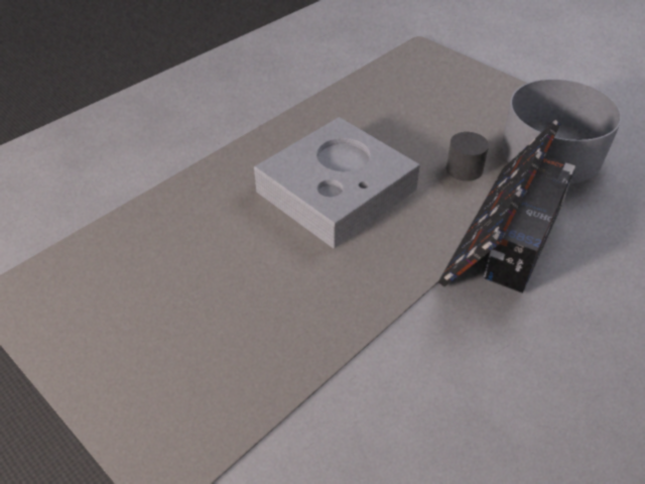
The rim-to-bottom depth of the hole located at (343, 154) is 0.3 in.
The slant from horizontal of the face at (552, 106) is 88°.
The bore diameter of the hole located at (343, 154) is 2.0 in.
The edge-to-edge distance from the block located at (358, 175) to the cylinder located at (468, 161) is 1.6 in.
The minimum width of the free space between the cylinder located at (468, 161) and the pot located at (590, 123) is 1.0 in.
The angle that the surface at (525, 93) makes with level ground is 89°.
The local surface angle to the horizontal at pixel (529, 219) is 0°.
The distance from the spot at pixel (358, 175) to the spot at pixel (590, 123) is 10.1 in.
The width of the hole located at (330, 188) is 0.9 in.
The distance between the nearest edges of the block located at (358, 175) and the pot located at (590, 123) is 4.0 in.
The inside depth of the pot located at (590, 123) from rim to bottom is 2.0 in.
